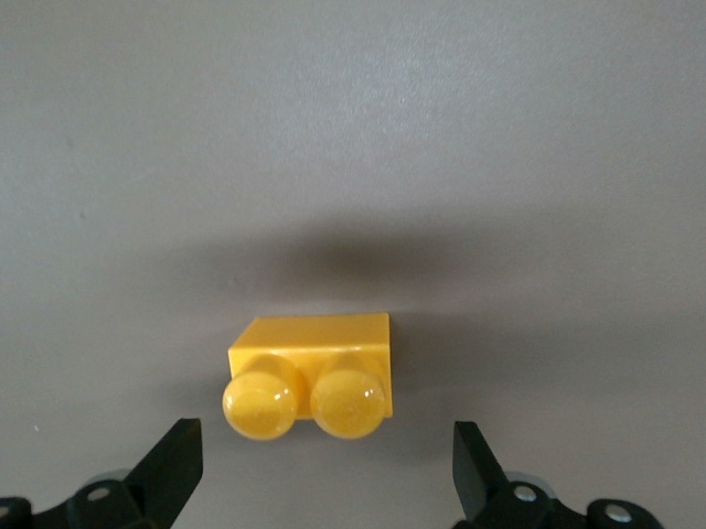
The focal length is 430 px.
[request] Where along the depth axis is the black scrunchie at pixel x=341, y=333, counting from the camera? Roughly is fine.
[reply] I don't see the black scrunchie anywhere in the frame.
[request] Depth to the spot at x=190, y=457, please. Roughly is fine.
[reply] The camera is 0.14 metres from the spot at x=190, y=457.
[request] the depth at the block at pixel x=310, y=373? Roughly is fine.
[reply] Approximately 0.16 metres.
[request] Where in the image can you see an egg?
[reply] No egg in view, so I can't say.
